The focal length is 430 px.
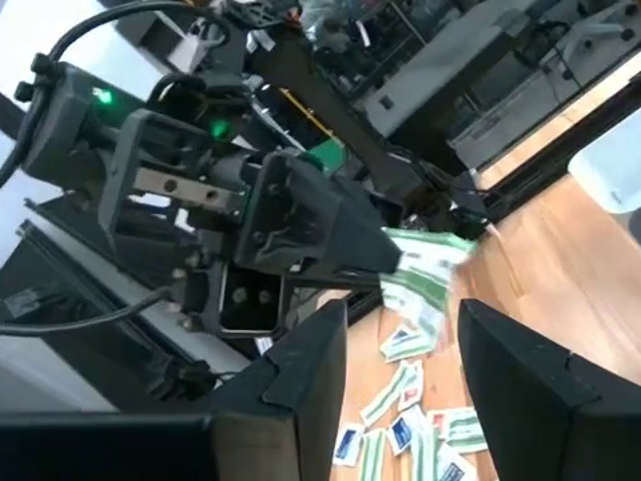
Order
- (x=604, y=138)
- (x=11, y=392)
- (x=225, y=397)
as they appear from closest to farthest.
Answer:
1. (x=225, y=397)
2. (x=604, y=138)
3. (x=11, y=392)

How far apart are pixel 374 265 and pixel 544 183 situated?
1.637ft

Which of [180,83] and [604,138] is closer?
[180,83]

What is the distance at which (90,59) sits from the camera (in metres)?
3.14

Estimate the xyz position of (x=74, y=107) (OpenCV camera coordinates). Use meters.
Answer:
(-0.128, -0.070, 0.239)

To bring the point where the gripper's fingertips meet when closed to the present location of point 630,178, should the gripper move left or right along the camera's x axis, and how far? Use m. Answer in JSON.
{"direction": "right", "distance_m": 0.309}

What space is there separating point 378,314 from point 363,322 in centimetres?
3.3

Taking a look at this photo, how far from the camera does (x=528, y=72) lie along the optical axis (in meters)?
3.23

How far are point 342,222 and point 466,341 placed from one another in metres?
0.11

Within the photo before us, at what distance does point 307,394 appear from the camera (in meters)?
0.06

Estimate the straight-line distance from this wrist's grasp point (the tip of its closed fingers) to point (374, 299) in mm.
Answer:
624

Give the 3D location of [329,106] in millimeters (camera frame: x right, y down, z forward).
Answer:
(13, -175, 565)

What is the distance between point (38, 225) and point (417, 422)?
2910 millimetres

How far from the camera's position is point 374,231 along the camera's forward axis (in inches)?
7.54

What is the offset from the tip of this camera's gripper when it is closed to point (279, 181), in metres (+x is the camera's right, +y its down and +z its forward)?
(-0.042, -0.048, 0.111)

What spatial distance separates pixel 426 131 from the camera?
930mm

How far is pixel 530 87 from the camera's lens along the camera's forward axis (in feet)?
10.37

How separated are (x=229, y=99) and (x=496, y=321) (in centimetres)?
28.1

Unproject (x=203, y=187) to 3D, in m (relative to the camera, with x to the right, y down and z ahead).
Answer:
(-0.055, -0.025, 0.212)

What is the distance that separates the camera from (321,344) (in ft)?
0.26

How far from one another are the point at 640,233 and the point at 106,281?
2.96 m

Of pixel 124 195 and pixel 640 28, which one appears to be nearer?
pixel 124 195

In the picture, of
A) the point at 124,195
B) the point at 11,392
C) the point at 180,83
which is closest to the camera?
the point at 124,195

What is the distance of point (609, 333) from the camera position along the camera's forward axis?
0.35 meters

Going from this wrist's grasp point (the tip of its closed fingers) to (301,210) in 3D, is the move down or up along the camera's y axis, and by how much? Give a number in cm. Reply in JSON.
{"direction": "up", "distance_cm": 3.3}

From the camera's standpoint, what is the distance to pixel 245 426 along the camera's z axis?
42mm

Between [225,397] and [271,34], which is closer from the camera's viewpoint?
[225,397]
